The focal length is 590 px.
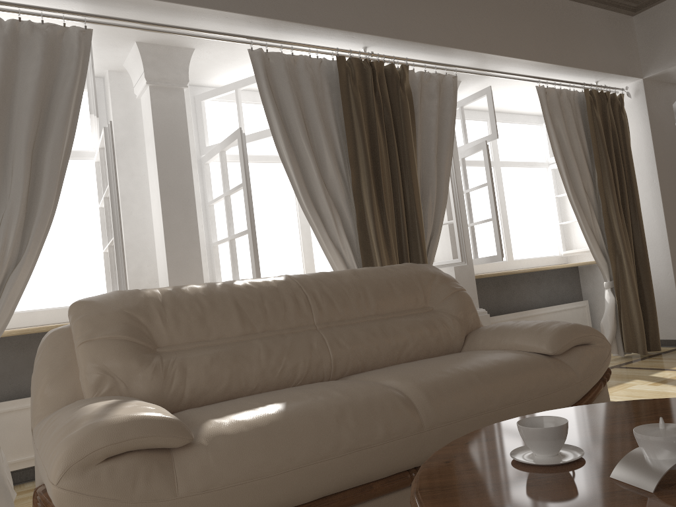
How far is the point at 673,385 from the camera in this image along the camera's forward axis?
3.50 metres

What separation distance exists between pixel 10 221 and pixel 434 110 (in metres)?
2.62

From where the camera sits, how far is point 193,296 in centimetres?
225

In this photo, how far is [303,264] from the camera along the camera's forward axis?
425cm

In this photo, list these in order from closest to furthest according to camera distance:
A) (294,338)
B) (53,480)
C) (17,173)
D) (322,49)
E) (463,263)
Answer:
(53,480)
(294,338)
(17,173)
(322,49)
(463,263)

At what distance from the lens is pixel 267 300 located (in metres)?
2.35

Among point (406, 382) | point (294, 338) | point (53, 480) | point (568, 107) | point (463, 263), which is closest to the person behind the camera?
point (53, 480)

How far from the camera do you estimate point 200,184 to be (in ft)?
12.8

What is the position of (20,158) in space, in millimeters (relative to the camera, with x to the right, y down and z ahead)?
(-1406, -422, 2590)

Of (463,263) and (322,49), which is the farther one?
(463,263)

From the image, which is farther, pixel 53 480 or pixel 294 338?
pixel 294 338

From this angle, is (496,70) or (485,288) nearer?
(496,70)

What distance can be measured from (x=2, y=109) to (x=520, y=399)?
249 cm

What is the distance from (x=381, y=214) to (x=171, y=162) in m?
1.25

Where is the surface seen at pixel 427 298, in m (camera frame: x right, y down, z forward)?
(0.42, 0.21, 2.76)

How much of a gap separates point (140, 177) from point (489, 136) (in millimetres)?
2594

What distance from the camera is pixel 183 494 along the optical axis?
1.44 metres

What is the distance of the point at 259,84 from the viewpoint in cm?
328

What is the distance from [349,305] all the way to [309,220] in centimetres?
98

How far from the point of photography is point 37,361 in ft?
6.79

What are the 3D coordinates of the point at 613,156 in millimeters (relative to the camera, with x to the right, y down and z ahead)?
(2307, -815, 4900)

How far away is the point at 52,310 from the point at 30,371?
364 millimetres

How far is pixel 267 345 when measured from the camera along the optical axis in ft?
7.28
